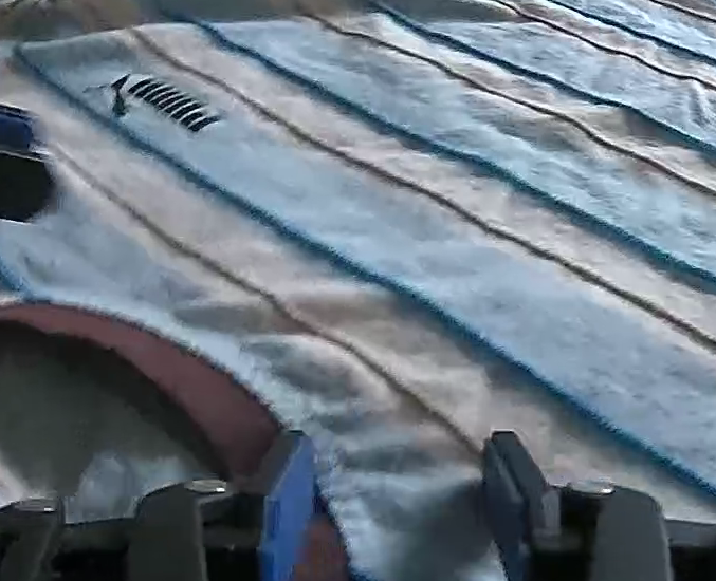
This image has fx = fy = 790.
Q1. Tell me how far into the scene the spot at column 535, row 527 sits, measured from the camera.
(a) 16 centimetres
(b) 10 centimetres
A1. b

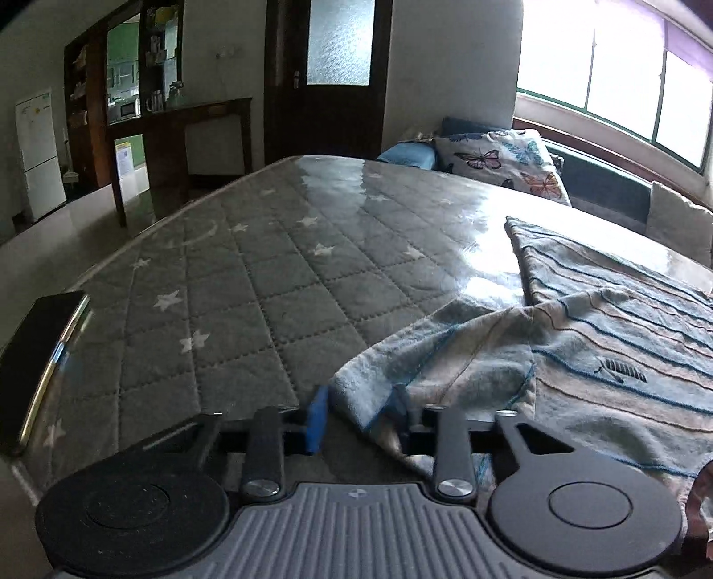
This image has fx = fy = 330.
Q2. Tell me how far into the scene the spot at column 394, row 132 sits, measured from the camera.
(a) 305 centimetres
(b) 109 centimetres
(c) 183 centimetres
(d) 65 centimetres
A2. c

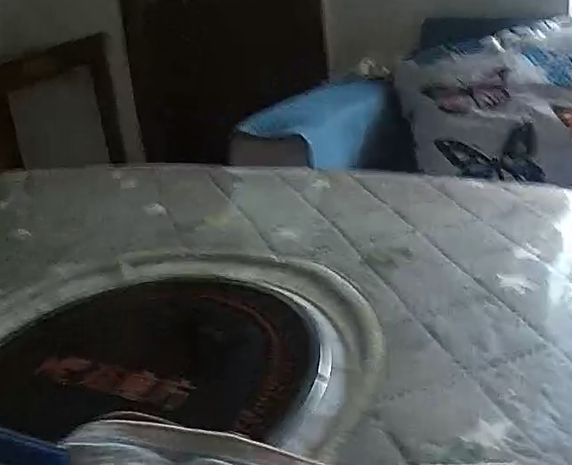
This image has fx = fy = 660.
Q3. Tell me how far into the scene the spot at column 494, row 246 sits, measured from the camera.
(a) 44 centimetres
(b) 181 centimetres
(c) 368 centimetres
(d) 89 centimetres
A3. a

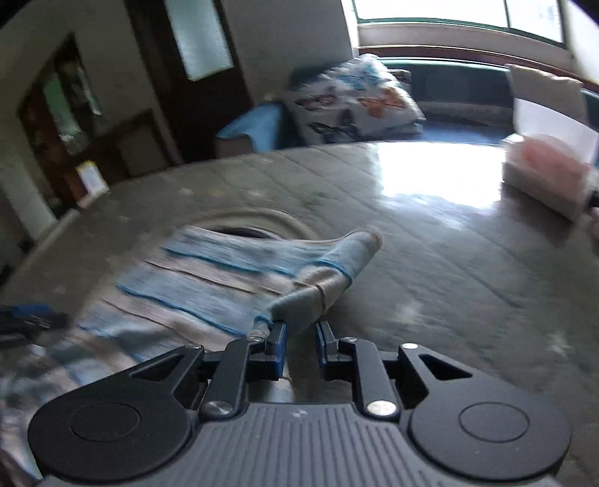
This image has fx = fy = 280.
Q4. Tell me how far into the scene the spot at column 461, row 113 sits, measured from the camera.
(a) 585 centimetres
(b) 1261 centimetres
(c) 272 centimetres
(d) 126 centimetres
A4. d

